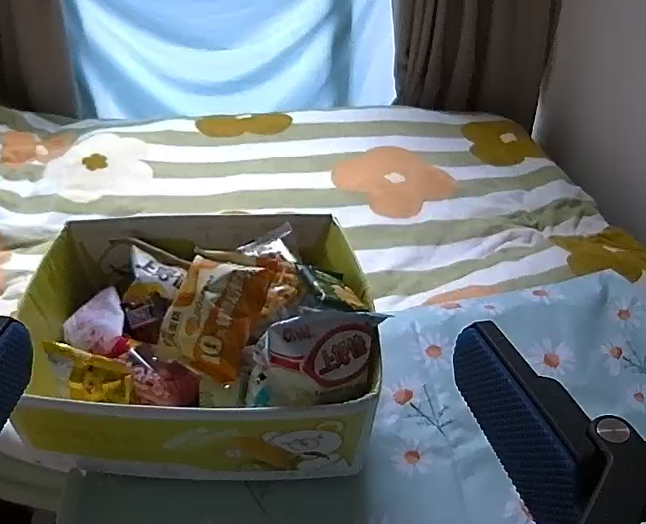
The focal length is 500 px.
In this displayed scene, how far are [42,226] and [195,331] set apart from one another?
2.499 ft

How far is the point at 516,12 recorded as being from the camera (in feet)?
4.737

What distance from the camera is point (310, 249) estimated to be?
0.568 meters

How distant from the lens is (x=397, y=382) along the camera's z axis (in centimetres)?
52.5

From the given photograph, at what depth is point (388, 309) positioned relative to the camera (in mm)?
886

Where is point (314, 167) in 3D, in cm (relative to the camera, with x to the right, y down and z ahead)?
(-1.9, -24.0, 125.5)

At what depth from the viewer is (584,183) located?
1.359 meters

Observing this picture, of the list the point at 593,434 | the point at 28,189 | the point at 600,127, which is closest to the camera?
the point at 593,434

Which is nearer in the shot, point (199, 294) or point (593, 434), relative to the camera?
point (593, 434)

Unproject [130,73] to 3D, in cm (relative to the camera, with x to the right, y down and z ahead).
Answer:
(-61.4, -60.2, 144.6)

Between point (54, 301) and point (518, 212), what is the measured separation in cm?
101.3

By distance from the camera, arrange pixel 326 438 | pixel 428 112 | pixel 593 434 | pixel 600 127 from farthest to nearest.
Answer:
1. pixel 428 112
2. pixel 600 127
3. pixel 326 438
4. pixel 593 434

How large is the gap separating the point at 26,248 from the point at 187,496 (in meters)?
0.745

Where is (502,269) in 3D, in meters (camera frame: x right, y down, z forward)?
(0.359, 0.024, 0.960)

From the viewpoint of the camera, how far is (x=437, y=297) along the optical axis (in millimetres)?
917

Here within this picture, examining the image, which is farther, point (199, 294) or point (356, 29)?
point (356, 29)

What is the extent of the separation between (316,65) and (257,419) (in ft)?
4.673

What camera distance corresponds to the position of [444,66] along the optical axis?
1566 millimetres

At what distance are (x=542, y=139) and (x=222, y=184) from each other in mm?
1097

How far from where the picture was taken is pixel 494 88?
1606 mm

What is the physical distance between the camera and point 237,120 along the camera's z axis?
1.395 m

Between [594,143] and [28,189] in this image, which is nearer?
[28,189]

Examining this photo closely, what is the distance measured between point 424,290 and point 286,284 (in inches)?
21.05
